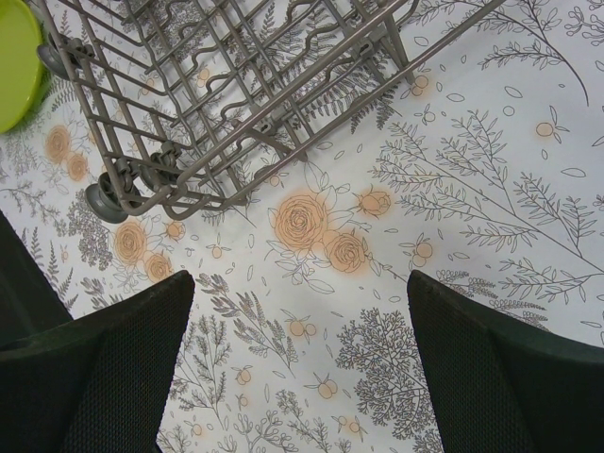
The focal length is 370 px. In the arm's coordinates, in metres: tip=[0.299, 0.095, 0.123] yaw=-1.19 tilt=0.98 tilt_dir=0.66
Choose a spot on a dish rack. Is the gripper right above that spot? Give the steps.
Dish rack: at (198, 145)
Spot straight below the gripper: (364, 267)
Gap right in the picture ≈ -0.128 m
Gap up in the picture ≈ 0.093 m
Picture right, in the arm's axes = (cos(yaw), sin(yaw)) = (cos(-1.19), sin(-1.19)) = (0.372, -0.928)
Picture up, in the arm's axes = (-sin(yaw), cos(yaw)) = (0.928, 0.372)
Move = gap right · picture right + gap up · picture up = -0.128 · (0.372, -0.928) + 0.093 · (0.928, 0.372) = (0.039, 0.153) m
Goal = tip + move = (0.299, 0.095) + (0.039, 0.153) = (0.338, 0.248) m
Distance to move = √(0.039² + 0.153²) = 0.158 m
Lined up (within 0.02 m)? 0.158 ≥ 0.02, so no
